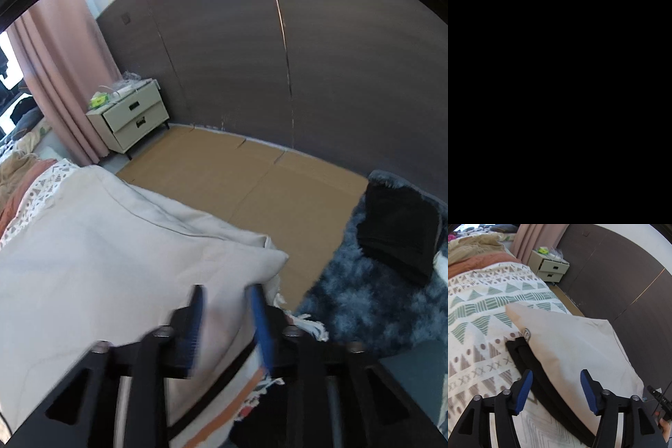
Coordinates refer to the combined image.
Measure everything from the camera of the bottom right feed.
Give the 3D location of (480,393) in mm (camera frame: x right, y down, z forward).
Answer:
(-175, 122, 157)

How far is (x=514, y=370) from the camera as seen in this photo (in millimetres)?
229

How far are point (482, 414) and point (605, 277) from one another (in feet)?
4.300

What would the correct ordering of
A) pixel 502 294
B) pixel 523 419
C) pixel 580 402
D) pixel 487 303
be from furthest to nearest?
pixel 502 294 → pixel 487 303 → pixel 523 419 → pixel 580 402

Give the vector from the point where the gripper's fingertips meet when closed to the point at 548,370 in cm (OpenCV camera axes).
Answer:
(-1.3, 1.0, 3.5)

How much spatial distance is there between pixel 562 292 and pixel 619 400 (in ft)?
5.100

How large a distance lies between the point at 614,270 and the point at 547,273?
0.790m

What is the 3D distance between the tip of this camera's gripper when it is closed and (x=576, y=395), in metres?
0.055

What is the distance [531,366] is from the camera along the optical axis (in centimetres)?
19.1

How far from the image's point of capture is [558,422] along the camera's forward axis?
0.652 ft

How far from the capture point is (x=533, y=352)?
17.0 cm

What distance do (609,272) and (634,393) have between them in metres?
1.156

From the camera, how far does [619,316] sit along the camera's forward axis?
3.342 feet

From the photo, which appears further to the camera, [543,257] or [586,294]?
[586,294]

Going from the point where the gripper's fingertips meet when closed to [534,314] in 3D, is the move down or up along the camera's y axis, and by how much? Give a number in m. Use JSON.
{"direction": "up", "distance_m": 0.084}

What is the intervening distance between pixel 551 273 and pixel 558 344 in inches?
51.56

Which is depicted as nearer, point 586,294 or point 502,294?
point 502,294

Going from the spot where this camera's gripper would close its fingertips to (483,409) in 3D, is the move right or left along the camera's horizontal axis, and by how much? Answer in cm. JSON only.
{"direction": "left", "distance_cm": 5.2}

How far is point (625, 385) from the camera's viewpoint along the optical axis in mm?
232

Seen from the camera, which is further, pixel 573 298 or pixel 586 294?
pixel 573 298

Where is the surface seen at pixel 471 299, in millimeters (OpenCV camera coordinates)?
(-326, -147, 275)

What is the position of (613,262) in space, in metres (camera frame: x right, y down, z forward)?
(0.584, -0.812, 0.838)

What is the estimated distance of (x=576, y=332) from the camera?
0.227m

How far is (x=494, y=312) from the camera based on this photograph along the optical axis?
0.969 ft

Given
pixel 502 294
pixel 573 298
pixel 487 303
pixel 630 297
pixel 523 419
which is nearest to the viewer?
pixel 523 419

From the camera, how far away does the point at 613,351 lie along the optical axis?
0.287m

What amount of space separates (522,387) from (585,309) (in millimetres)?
1339
